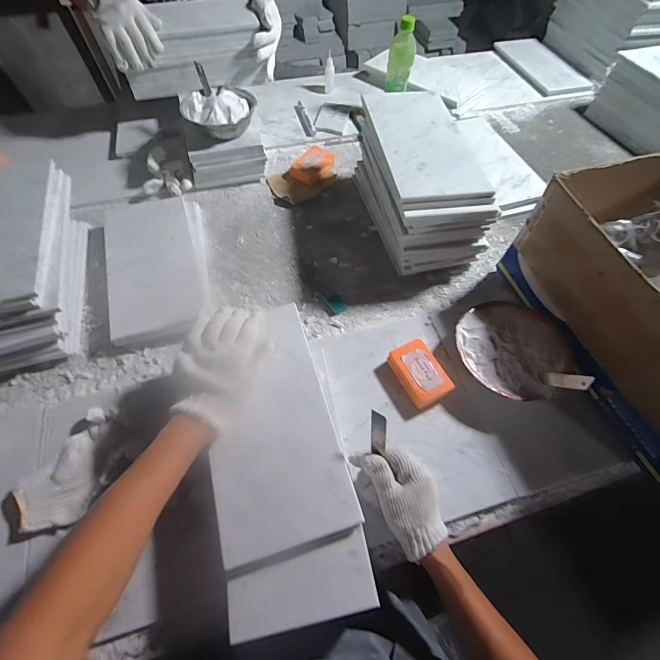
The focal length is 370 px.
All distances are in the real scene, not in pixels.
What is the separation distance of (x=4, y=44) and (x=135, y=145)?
1.365 m

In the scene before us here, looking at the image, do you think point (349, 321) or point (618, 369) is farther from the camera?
point (349, 321)

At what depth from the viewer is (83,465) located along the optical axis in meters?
0.483

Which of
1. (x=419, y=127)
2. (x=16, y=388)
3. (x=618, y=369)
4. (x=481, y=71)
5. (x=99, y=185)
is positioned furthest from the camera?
(x=481, y=71)

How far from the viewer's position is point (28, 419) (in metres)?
0.529

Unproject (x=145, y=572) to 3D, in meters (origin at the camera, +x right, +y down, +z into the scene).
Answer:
(-0.220, 0.289, 0.436)

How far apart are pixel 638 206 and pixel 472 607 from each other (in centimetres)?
66.0

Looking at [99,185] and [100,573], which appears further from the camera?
[99,185]

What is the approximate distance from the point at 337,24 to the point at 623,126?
5.306 ft

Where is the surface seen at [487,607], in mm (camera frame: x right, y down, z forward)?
(171, 301, 397)

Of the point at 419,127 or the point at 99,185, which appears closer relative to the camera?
the point at 419,127

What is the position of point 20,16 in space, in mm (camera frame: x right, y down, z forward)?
(-1235, -1250, 1459)

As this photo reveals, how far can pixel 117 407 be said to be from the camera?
0.516 m

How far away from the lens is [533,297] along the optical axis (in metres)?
0.617

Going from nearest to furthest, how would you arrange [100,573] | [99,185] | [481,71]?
1. [100,573]
2. [99,185]
3. [481,71]

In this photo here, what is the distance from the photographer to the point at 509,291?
0.657 m

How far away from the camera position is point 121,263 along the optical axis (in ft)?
2.107

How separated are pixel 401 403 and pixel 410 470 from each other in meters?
0.134

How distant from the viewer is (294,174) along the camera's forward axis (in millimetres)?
842

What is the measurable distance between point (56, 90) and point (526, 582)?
2.788 metres

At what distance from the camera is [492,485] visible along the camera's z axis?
1.630 feet

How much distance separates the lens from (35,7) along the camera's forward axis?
4.748 ft

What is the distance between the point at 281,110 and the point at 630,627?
1.890 metres
